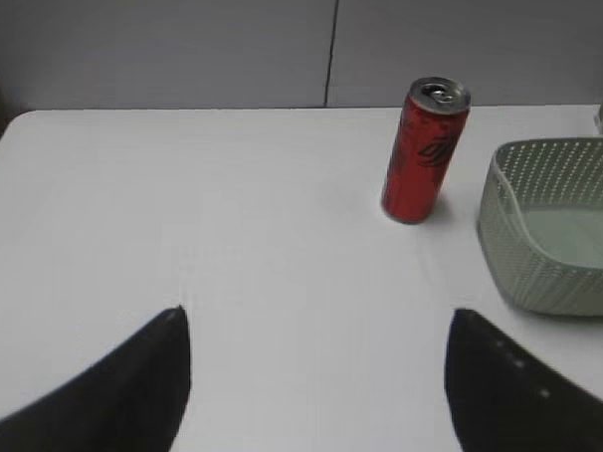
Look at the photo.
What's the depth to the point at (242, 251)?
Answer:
Depth: 19.0 in.
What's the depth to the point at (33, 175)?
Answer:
Depth: 21.0 in.
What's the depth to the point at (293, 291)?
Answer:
Depth: 17.9 in.
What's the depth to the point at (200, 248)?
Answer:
Depth: 18.9 in.
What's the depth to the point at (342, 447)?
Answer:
Depth: 14.4 in.
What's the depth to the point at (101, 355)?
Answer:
Depth: 15.9 in.
